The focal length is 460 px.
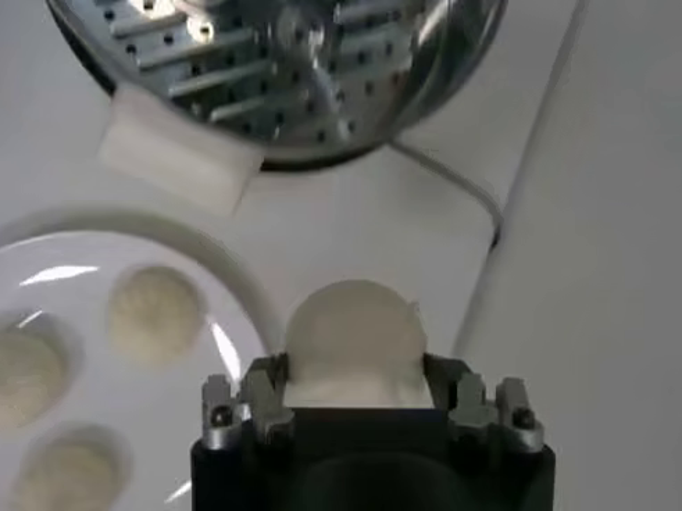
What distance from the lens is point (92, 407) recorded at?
42.4 centimetres

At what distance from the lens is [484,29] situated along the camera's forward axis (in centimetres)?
32.6

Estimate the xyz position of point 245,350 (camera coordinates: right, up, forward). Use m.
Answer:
(-0.101, -0.100, 0.477)

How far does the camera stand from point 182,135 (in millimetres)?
349

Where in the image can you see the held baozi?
(354, 338)

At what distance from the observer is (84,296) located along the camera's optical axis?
41.3 centimetres

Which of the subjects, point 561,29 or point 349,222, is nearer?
point 349,222

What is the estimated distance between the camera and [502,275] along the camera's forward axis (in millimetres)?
576

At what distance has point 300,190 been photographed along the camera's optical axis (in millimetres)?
504

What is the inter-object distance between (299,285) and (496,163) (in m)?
0.307

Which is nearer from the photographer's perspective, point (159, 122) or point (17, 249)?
point (159, 122)

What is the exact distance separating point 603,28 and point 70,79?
2.093 ft

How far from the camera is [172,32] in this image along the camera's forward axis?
318 millimetres

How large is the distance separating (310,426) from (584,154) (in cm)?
57.1

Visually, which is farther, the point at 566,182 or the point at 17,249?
the point at 566,182

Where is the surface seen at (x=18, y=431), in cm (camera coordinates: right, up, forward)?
(-29.1, -15.8, 40.2)

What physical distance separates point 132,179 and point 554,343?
552mm

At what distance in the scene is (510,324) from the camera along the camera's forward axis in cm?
58.9
